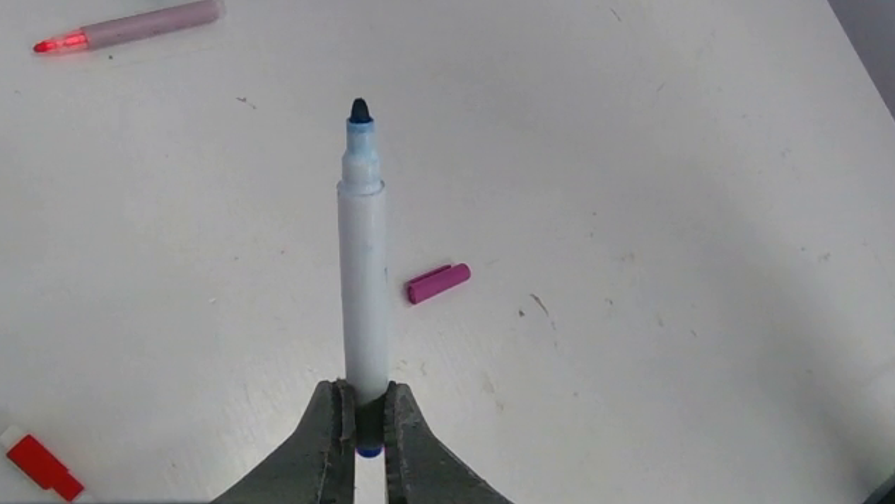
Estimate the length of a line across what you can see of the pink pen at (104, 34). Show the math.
Actual span ≈ 10.5 cm
Edge pixels: (34, 50), (223, 8)
Apparent span = √((223 - 34)² + (50 - 8)²) = 194 px
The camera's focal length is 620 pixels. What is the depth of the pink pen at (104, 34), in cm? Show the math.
Distance = focal length × actual span / apparent span = 620 × 10.5 / 194 = 33.6 cm
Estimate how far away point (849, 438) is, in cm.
45.8
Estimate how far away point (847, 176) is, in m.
0.54
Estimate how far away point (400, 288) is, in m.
0.35
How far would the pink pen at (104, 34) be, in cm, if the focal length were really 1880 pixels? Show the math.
Distance = focal length × actual span / apparent span = 1880 × 10.5 / 194 = 101.8 cm
